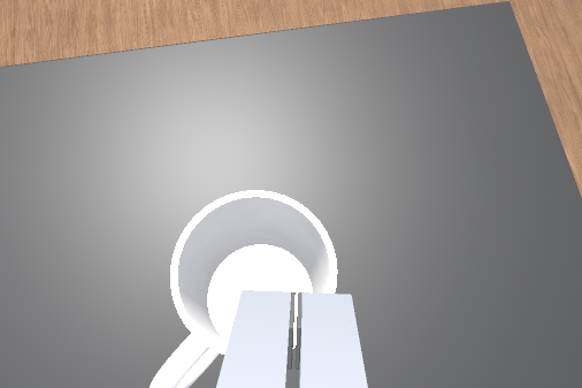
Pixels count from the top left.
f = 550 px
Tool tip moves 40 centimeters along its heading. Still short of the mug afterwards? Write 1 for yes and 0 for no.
0

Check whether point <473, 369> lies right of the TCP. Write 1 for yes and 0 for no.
1

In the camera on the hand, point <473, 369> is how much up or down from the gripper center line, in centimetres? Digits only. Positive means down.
+11.7

